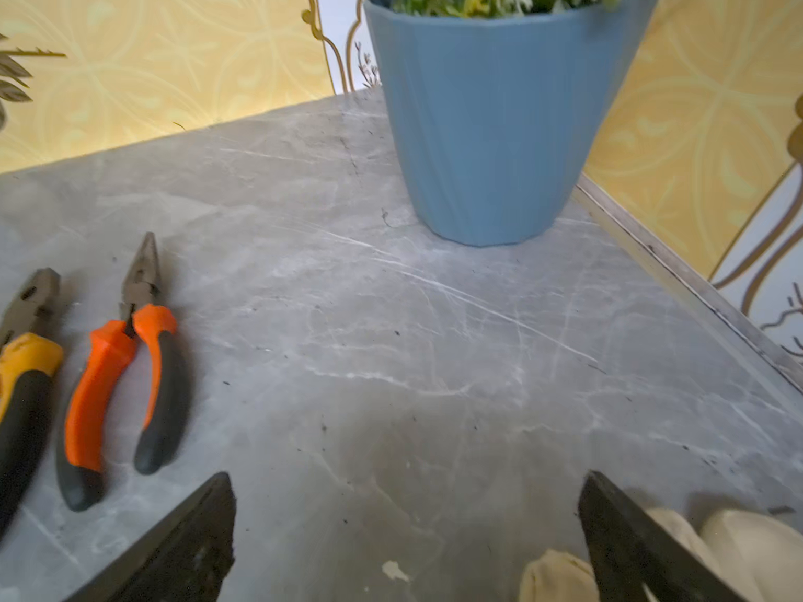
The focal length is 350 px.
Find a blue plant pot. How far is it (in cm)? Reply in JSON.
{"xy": [501, 91], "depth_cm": 15.4}
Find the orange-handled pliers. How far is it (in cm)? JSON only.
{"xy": [146, 320], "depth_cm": 19.6}
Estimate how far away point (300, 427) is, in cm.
17.1
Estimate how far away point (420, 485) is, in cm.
15.1
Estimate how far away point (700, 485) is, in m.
0.144
